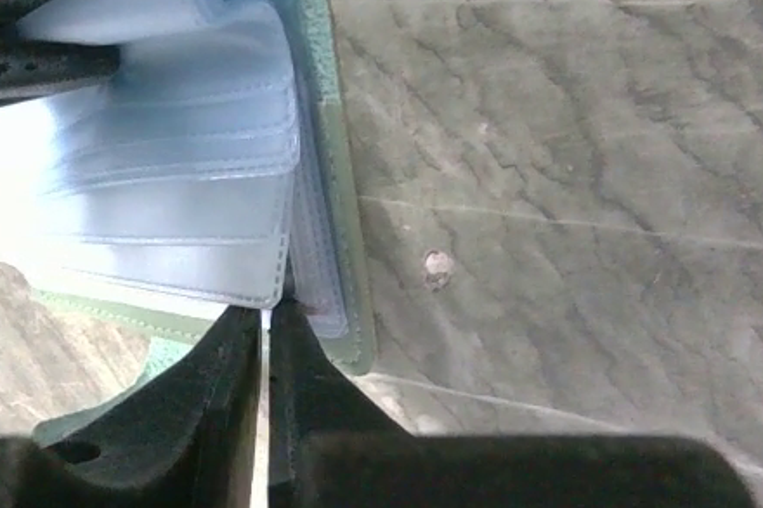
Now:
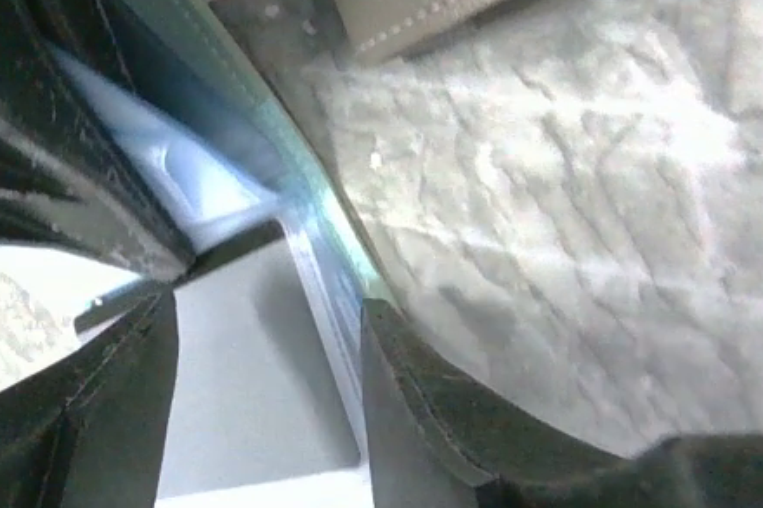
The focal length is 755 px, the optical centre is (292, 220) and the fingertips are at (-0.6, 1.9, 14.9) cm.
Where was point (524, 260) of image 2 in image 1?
[341, 12]
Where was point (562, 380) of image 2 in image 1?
[401, 146]
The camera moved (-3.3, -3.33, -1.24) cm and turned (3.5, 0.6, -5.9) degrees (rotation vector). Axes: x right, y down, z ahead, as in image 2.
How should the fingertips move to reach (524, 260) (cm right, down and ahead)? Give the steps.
In image 1: (341, 12)
Lens distortion: small
Corrected for the turn = (341, 12) rotated by (-3.5, -0.6, 5.9) degrees = (351, 67)
Shift in y = 67 - 260 = -193 px
Pixels from centre = 67 - 220 = -153 px
Depth = (focal length * move down - pixels from centre * move ahead) / shift = (755 * (-3.33) - (-153) * (-1.24)) / (-193) = (-2514.15 - 189.72) / (-193) = -2703.87 / (-193) = 14.0 cm
Right of the camera = (x - centre x) * depth / focal length = (524 - 292) * 14.0 / 755 = 4.3 cm
Down from the camera = (y - centre y) * depth / focal length = (260 - 220) * 14.0 / 755 = 0.7 cm
From the fingertips = (right, down, depth) - fingertips = (4.3, 0.7, 14.0) - (-0.6, 1.9, 14.9) = (4.9, -1.2, -0.9) cm
If I closed now, would that point be between the fingertips? maybe
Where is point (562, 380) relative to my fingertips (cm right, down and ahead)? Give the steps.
In image 1: (401, 146)
Lens distortion: small
Corrected for the turn = (401, 146) rotated by (-3.5, -0.6, 5.9) degrees = (397, 203)
Shift in y = 203 - 380 = -177 px
Pixels from centre = 203 - 220 = -17 px
Depth = (focal length * move down - pixels from centre * move ahead) / shift = (755 * (-3.33) - (-17) * (-1.24)) / (-177) = (-2514.15 - 21.08) / (-177) = -2535.23 / (-177) = 14.3 cm
Right of the camera = (x - centre x) * depth / focal length = (562 - 292) * 14.3 / 755 = 5.1 cm
Down from the camera = (y - centre y) * depth / focal length = (380 - 220) * 14.3 / 755 = 3.0 cm
From the fingertips = (right, down, depth) - fingertips = (5.1, 3.0, 14.3) - (-0.6, 1.9, 14.9) = (5.7, 1.1, -0.6) cm
If I closed now, would that point be between the fingertips? no
